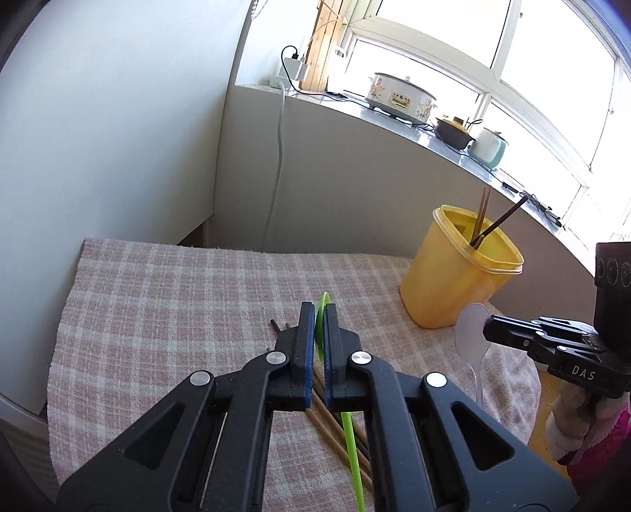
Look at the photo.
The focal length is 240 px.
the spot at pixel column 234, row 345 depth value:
22 cm
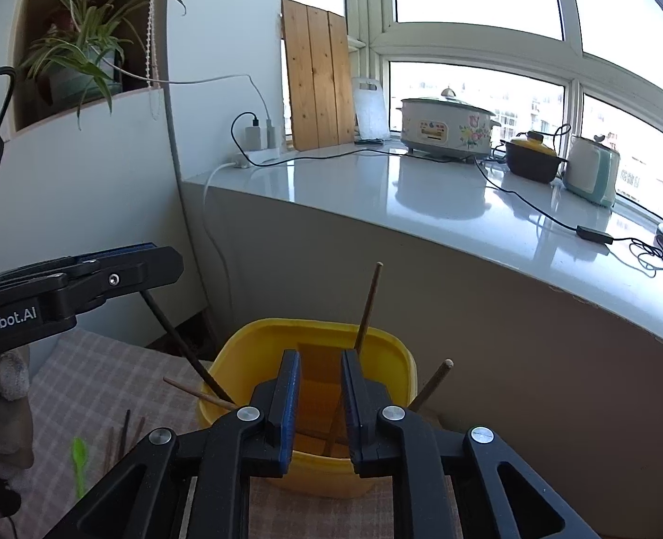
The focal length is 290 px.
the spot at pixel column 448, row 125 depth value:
59 cm
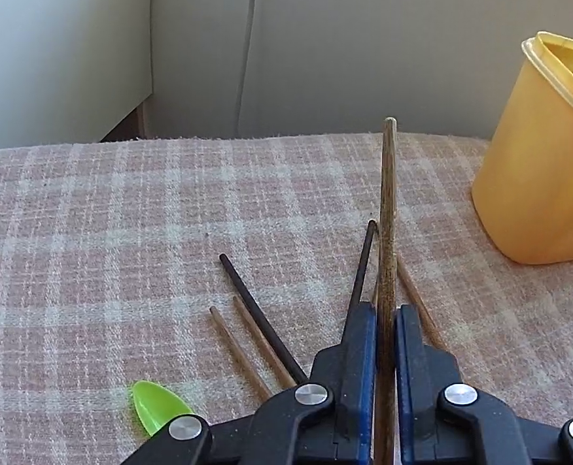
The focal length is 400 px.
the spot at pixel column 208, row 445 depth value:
7 cm
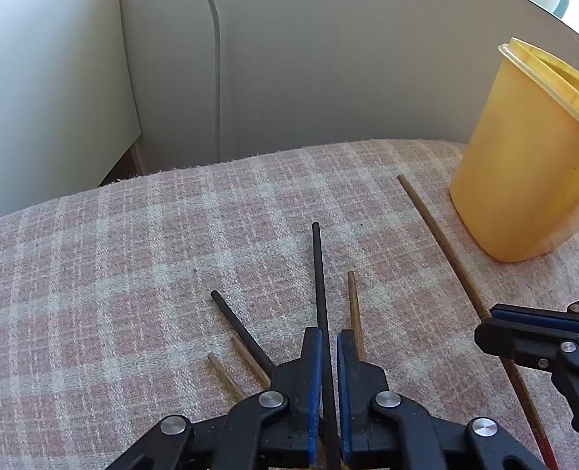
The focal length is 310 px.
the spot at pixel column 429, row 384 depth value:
15 cm
